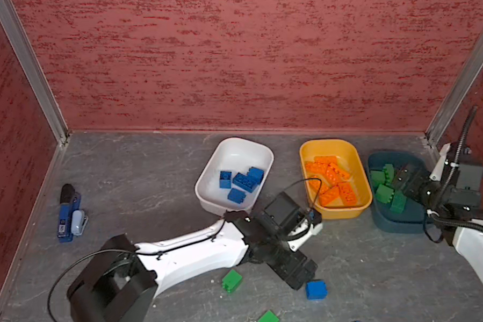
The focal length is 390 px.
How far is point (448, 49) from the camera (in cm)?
104.5
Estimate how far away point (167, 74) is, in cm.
109.5
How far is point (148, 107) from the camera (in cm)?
119.7
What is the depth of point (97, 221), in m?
1.035
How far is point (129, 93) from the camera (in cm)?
115.7
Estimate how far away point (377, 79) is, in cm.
111.3
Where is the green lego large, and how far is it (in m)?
(231, 279), 0.904 m
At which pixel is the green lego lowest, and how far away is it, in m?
(269, 321), 0.859 m
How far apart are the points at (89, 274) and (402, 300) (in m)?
0.725
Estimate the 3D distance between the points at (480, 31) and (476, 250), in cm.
70.7
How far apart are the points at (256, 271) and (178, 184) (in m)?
0.341
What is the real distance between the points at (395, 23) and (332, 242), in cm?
57.8
